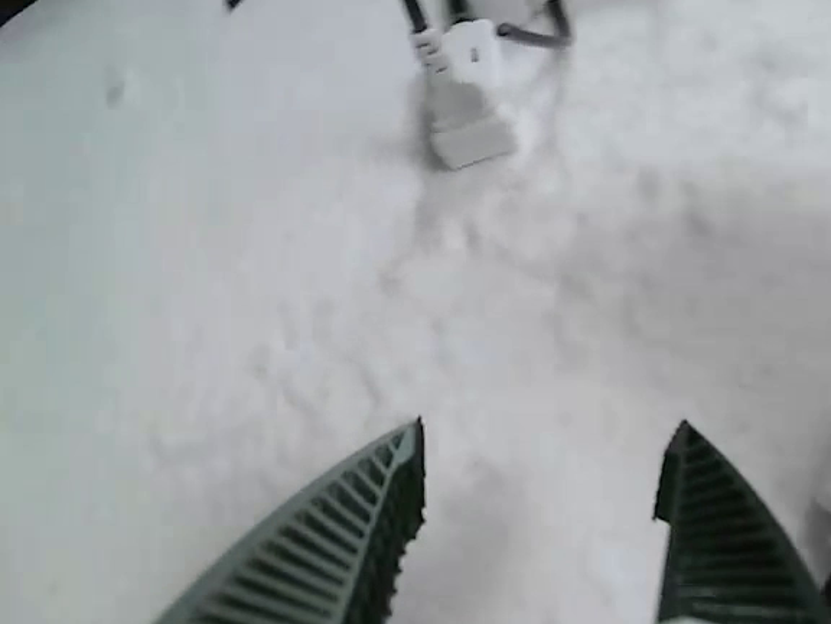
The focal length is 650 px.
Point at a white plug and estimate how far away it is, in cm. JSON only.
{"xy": [469, 123], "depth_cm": 22.7}
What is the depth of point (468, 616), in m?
0.191
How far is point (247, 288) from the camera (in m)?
0.264
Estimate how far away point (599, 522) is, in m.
0.187
